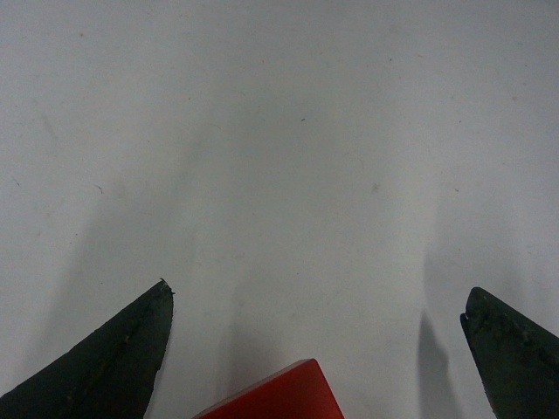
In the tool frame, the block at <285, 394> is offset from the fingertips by 9 mm to the left, 6 mm down and 26 mm back.
